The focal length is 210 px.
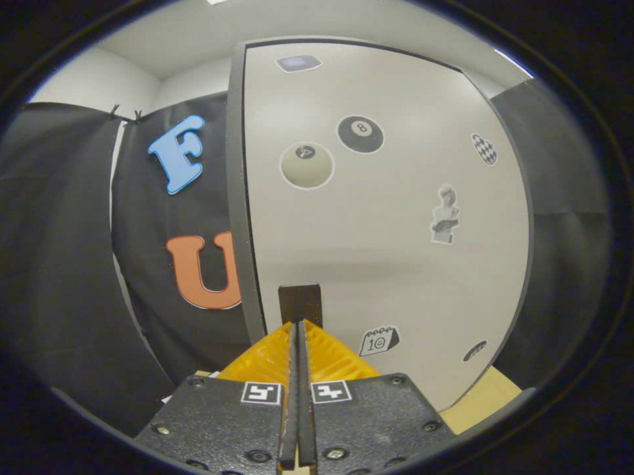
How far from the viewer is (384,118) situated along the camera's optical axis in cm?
18.5

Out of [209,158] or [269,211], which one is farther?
[209,158]

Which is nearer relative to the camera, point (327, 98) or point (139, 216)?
point (327, 98)

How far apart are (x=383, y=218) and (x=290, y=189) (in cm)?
10.0

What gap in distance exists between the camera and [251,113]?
17.4 cm

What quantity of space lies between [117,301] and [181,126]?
2.947ft

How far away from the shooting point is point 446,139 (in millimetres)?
193

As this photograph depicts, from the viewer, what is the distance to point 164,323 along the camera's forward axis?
23.97 inches

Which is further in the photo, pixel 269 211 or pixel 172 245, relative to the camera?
pixel 172 245

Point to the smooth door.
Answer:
(389, 264)

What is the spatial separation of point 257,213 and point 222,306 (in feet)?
1.908

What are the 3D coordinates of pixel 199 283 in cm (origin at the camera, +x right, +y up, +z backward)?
(-39.6, -18.2, -63.2)

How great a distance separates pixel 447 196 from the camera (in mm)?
193

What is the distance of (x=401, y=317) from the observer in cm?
20.8

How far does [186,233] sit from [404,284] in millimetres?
700

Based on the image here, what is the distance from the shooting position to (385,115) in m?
0.185

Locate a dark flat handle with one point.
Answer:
(300, 302)

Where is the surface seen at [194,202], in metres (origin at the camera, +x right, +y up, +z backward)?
(-0.426, 0.143, -0.651)

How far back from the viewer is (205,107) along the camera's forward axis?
662 mm
